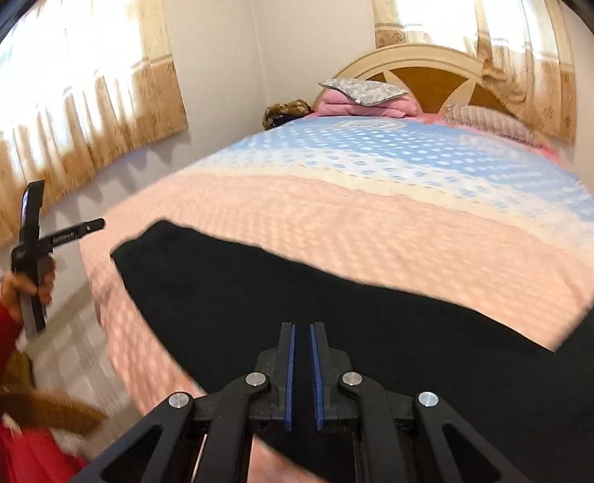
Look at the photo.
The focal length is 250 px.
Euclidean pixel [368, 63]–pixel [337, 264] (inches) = 73.3
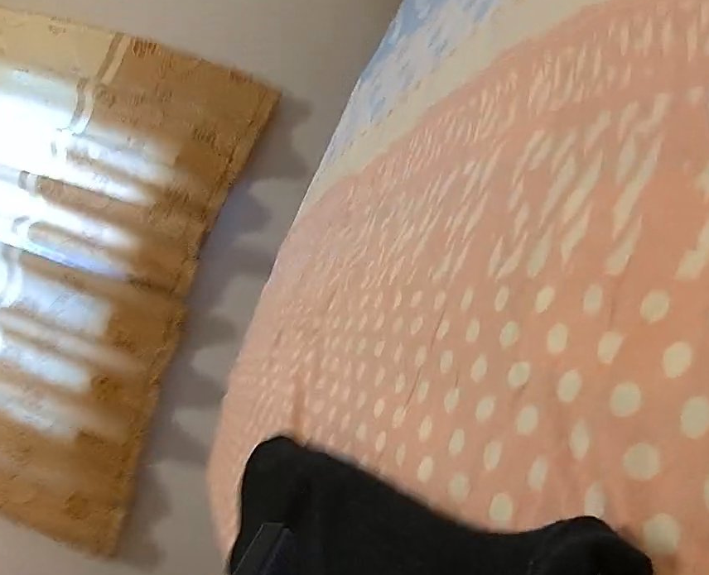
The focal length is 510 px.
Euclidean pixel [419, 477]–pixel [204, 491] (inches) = 58.6
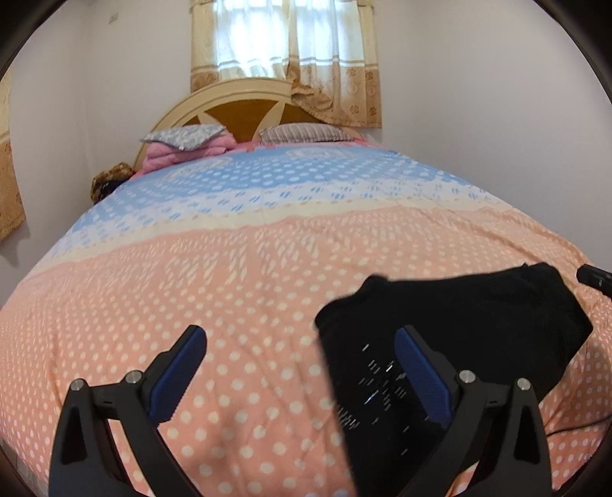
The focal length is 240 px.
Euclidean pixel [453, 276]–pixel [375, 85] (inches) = 79.1
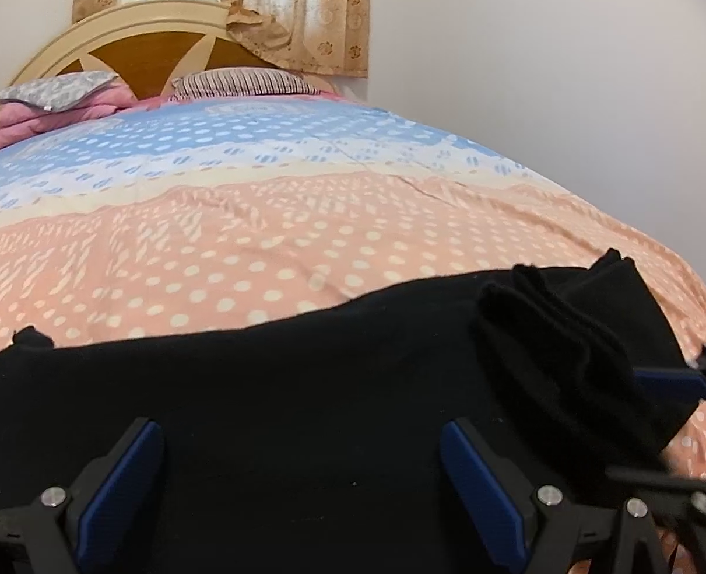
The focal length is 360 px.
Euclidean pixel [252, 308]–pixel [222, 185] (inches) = 9.1
